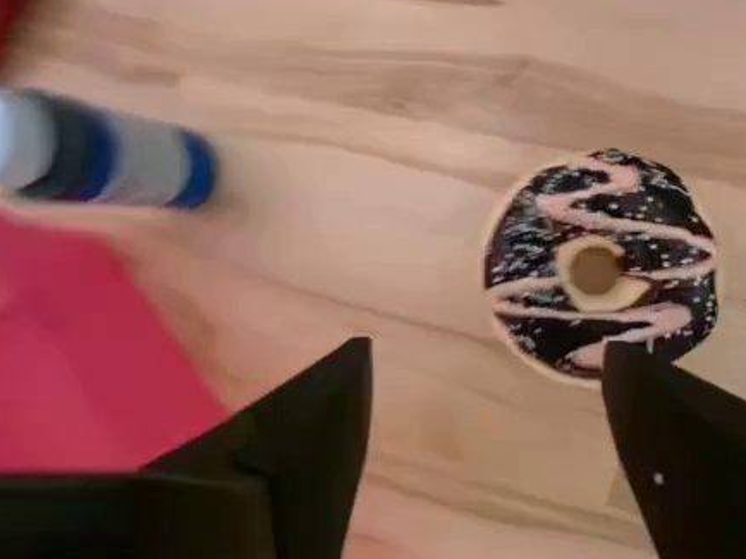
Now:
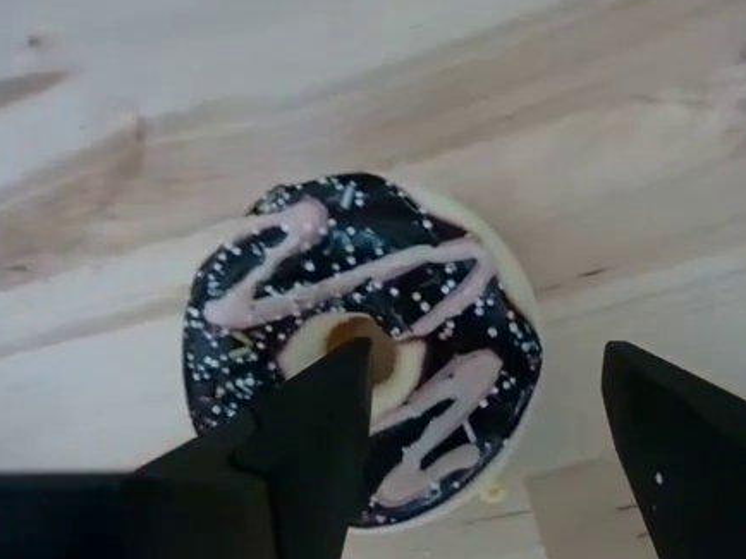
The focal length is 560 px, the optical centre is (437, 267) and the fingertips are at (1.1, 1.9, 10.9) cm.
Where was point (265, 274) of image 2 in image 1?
[585, 196]
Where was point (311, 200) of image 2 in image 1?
[635, 168]
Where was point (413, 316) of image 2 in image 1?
[654, 265]
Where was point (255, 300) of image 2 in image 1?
[570, 207]
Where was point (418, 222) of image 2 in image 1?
[690, 216]
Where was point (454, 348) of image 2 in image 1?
[670, 296]
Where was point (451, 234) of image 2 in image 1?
[704, 233]
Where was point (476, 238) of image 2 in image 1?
[715, 243]
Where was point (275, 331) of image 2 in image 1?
[570, 230]
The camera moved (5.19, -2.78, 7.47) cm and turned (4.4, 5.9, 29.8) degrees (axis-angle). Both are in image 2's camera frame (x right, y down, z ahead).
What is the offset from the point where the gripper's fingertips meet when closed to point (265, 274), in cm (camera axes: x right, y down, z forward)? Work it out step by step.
In image 1: (585, 196)
Lens distortion: small
With the camera's turn undone = (585, 196) rotated by (-4.4, -5.9, -29.8) degrees = (484, 191)
Disparity in x = 484 - 265 = 219 px
Pixels from centre = 484 - 437 = 47 px
Depth = (focal length * move right - pixels from centre * move ahead) / disparity = (560 * 5.19 - 47 * 7.47) / 219 = (2906.4 - 351.09) / 219 = 2555.31 / 219 = 11.7 cm
Right of the camera = (x - centre x) * depth / focal length = (265 - 437) * 11.7 / 560 = -3.6 cm
Down from the camera = (y - centre y) * depth / focal length = (274 - 267) * 11.7 / 560 = 0.1 cm
From the fingertips = (right, down, depth) - fingertips = (-3.6, 0.1, 11.7) - (1.1, 1.9, 10.9) = (-4.7, -1.8, 0.8) cm
Between the fingers? maybe
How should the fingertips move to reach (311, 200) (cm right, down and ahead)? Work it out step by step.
In image 1: (635, 168)
Lens distortion: small
With the camera's turn undone = (635, 168) rotated by (-4.4, -5.9, -29.8) degrees = (511, 145)
Disparity in x = 511 - 311 = 200 px
Pixels from centre = 511 - 437 = 74 px
Depth = (focal length * move right - pixels from centre * move ahead) / disparity = (560 * 5.19 - 74 * 7.47) / 200 = (2906.4 - 552.78) / 200 = 2353.62 / 200 = 11.8 cm
Right of the camera = (x - centre x) * depth / focal length = (311 - 437) * 11.8 / 560 = -2.7 cm
Down from the camera = (y - centre y) * depth / focal length = (200 - 267) * 11.8 / 560 = -1.4 cm
From the fingertips = (right, down, depth) - fingertips = (-2.7, -1.4, 11.8) - (1.1, 1.9, 10.9) = (-3.8, -3.3, 0.9) cm
Between the fingers? no
